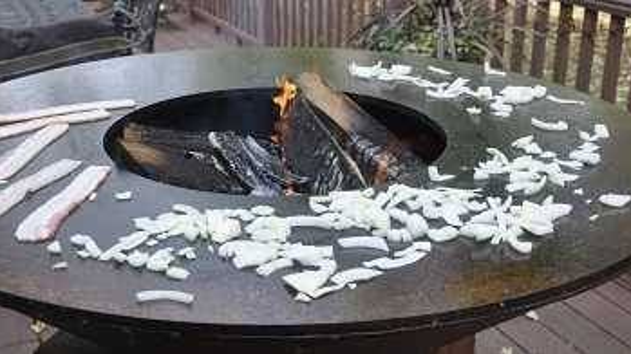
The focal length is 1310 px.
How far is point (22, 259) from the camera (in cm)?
147.4
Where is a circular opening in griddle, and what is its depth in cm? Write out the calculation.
Position in the image: (235, 114)
Edges: (105, 143), (442, 129)
Size in pixels = sqrt((442 - 105)**2 + (143 - 129)**2) = 337 px
Real size ~ 49.9 cm
Distance from the camera = focal length * real size / size in pixels = 1310 * 49.9 / 337 = 194.0 cm
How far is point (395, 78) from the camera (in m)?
2.04
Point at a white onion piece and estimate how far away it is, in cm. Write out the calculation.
Position in the image: (396, 260)
Edges: (364, 266), (427, 253)
Size in pixels = sqrt((427 - 364)**2 + (266 - 253)**2) = 64 px
Real size ~ 7.2 cm
Distance from the camera = focal length * real size / size in pixels = 1310 * 7.2 / 64 = 147.4 cm
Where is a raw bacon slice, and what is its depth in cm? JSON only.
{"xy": [58, 111], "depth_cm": 190.2}
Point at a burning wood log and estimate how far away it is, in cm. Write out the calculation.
Position in the image: (360, 132)
Edges: (301, 74), (409, 177)
Size in pixels = sqrt((409 - 301)**2 + (177 - 74)**2) = 149 px
Real size ~ 21.6 cm
Distance from the camera = focal length * real size / size in pixels = 1310 * 21.6 / 149 = 189.9 cm
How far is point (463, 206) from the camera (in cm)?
156.2
